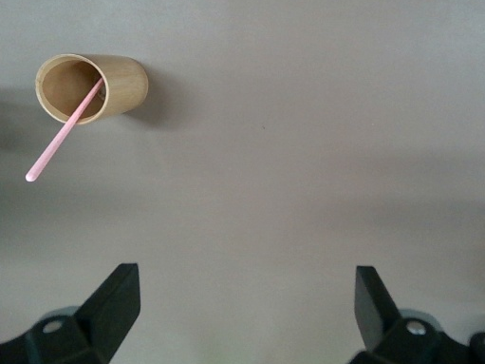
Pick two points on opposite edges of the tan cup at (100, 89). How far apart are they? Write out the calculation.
Actual size: about 13.9 cm
Endpoints: (36, 89), (147, 89)
Size in pixels = 147 - 36 = 111 px
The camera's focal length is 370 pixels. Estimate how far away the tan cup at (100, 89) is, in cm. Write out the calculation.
Depth = focal length * actual size / size in pixels = 370 * 13.9 / 111 = 46.3 cm
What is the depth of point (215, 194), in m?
0.561
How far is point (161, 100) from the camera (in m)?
0.532
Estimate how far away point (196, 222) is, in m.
0.571
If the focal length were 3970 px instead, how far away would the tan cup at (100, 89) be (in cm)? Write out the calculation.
Depth = focal length * actual size / size in pixels = 3970 * 13.9 / 111 = 497.1 cm
